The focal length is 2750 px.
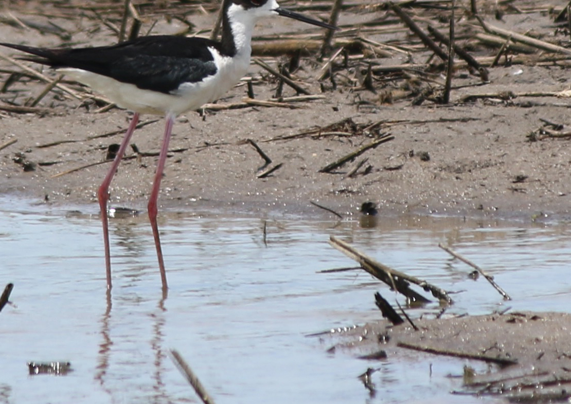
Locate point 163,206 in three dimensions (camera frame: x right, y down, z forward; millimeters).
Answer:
(-639, 23, 14380)

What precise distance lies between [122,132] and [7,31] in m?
3.77

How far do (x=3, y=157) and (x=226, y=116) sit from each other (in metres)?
1.33

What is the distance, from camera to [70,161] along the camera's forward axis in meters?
15.2

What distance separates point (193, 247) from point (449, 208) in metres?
1.51

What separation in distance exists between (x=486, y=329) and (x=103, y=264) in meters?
3.56

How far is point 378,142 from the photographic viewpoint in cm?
1415

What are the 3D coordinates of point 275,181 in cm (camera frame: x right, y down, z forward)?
(-5, -11, 1425)

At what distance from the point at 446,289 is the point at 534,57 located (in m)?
6.04

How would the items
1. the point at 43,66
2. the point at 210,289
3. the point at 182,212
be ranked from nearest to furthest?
1. the point at 210,289
2. the point at 182,212
3. the point at 43,66

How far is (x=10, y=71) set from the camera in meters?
16.8

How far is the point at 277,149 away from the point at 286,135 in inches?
5.2

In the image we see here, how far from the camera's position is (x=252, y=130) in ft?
50.3

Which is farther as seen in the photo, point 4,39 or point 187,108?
point 4,39

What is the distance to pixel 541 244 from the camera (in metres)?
12.0

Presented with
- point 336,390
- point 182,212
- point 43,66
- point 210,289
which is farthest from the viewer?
point 43,66

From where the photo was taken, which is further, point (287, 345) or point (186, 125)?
point (186, 125)

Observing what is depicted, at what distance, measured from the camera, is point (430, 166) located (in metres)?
14.1

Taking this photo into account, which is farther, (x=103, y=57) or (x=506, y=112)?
(x=506, y=112)

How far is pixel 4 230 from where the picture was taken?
43.0 feet

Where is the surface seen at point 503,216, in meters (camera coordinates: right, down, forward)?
(1.05, 0.07, 13.29)

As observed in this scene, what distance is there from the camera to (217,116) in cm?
1587

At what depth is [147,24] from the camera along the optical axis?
18736mm
